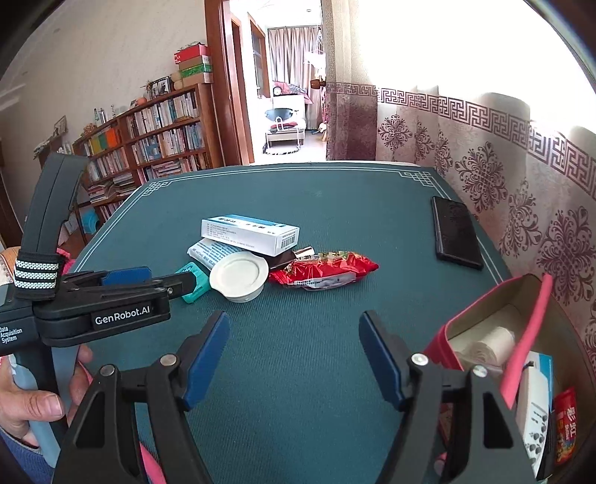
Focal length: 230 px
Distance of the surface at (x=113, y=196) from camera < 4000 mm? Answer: yes
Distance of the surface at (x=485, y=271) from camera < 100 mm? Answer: no
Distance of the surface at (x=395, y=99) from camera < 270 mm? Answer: no
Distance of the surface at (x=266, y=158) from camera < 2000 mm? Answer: no
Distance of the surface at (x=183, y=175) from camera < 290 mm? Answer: no
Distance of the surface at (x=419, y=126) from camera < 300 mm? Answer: no
